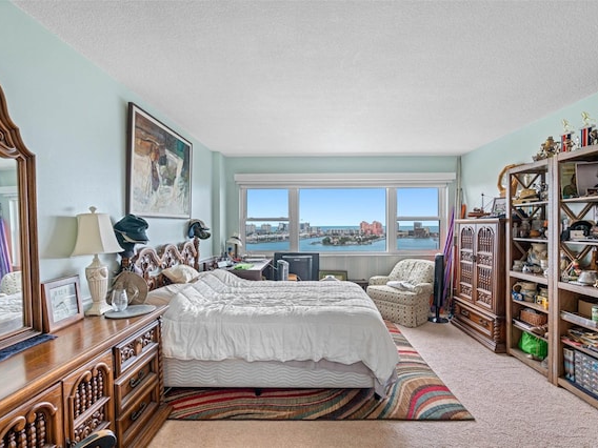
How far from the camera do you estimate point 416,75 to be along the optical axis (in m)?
2.37

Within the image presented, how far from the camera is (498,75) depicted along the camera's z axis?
2.35 m

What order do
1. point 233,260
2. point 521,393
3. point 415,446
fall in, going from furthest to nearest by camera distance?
point 233,260, point 521,393, point 415,446

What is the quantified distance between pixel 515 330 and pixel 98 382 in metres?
3.76

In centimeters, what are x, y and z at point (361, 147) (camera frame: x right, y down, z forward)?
(91, -111, 468)

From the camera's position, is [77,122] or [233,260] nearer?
[77,122]

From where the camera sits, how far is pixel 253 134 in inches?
158

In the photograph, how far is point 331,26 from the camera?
180 cm

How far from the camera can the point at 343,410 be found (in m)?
2.36

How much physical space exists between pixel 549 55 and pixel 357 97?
1.34 m

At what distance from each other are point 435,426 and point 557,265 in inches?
68.2

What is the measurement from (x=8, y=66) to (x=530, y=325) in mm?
4427

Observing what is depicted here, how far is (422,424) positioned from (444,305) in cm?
299

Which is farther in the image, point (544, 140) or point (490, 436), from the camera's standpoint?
point (544, 140)

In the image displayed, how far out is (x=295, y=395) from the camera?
256 centimetres

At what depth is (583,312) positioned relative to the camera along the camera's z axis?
263 cm

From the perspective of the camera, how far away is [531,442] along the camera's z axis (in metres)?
2.01

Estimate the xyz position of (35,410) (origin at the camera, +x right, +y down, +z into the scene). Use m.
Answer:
(-0.99, 0.70, 1.25)

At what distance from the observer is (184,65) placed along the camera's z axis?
227 centimetres

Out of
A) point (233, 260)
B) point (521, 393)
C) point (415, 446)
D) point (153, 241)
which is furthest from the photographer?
point (233, 260)

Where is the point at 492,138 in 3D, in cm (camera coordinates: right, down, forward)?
(252, -112, 414)

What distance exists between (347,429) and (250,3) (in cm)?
261

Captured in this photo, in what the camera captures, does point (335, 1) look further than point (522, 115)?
No
